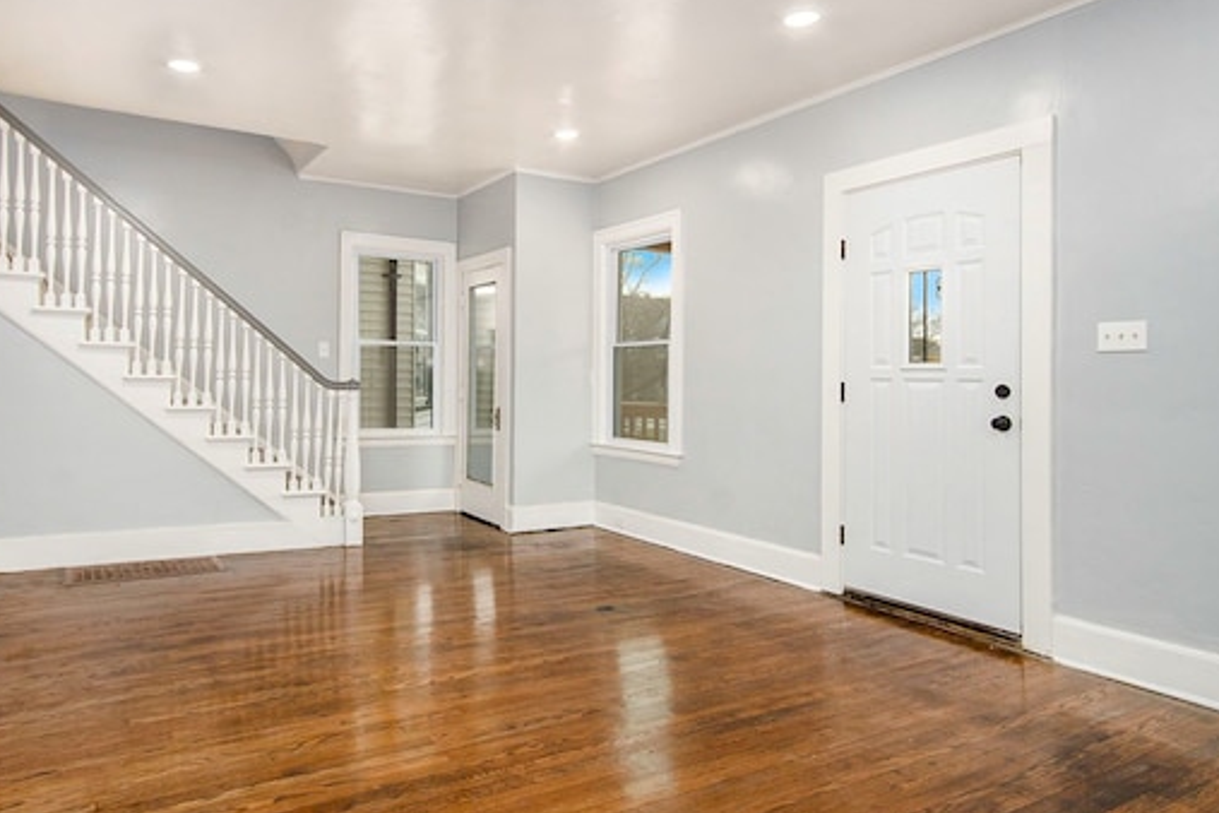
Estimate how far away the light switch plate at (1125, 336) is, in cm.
308.7
